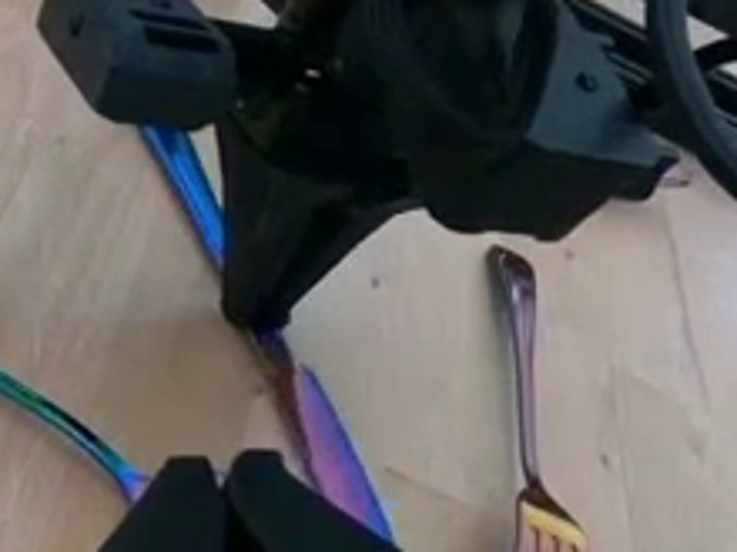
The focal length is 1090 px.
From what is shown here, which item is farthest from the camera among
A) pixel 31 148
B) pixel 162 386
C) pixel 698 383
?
pixel 698 383

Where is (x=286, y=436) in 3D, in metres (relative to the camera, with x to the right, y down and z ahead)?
(-0.026, 0.049, 0.335)

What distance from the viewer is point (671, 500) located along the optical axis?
0.42 metres

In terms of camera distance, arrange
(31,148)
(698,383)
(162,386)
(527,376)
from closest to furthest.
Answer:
(162,386) < (31,148) < (527,376) < (698,383)

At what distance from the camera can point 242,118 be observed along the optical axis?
294 millimetres

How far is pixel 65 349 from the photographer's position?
31.0 cm

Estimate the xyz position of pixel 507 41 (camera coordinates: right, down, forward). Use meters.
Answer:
(0.029, -0.053, 0.263)

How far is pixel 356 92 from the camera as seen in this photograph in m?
0.29

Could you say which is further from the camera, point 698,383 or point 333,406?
point 698,383

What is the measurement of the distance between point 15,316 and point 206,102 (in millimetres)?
93

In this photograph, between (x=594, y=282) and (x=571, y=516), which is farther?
(x=594, y=282)

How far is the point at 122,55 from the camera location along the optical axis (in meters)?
0.24

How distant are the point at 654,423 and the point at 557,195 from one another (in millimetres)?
196

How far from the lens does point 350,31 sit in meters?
0.28

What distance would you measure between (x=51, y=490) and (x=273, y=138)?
0.360ft

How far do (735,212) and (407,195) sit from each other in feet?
1.15

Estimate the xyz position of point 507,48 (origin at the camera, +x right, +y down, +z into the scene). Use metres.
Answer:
(0.029, -0.052, 0.263)

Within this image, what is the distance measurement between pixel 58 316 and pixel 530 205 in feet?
0.45

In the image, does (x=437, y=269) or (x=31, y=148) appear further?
(x=437, y=269)

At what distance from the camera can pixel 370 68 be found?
0.28 m

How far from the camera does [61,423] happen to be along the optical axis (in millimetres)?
287

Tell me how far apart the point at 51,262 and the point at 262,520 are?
0.845ft

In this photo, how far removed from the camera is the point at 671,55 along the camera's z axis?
0.21 meters
